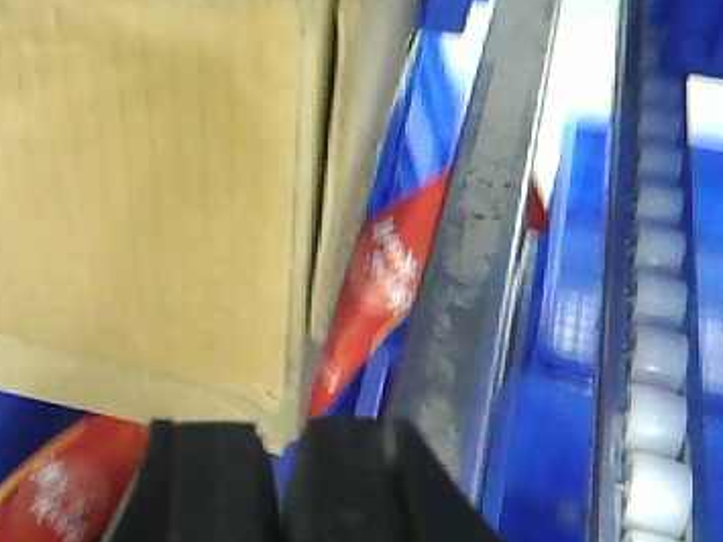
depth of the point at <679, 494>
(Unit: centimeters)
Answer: 39.9 centimeters.
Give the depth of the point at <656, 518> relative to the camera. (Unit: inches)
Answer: Roughly 15.5 inches.
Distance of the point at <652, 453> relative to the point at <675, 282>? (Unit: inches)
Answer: Close to 4.0 inches.
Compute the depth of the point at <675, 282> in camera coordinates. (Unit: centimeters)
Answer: About 49.1 centimeters.
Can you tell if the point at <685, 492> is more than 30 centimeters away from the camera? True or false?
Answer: true
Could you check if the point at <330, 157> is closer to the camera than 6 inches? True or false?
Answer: false
